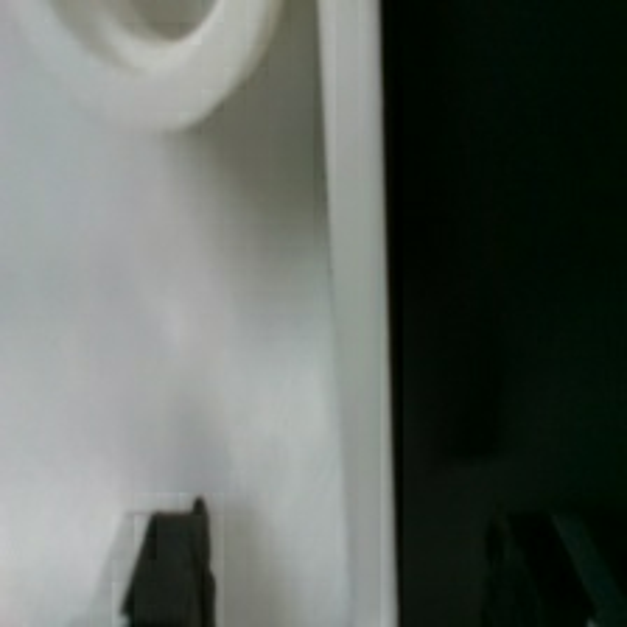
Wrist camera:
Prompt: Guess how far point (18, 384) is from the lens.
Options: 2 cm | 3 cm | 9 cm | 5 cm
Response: 9 cm

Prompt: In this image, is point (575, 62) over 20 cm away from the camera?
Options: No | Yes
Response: No

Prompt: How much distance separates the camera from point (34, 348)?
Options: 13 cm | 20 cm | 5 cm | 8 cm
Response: 8 cm

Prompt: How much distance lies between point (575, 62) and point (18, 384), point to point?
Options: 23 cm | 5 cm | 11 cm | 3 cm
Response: 11 cm

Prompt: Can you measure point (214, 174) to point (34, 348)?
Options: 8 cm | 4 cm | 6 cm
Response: 4 cm

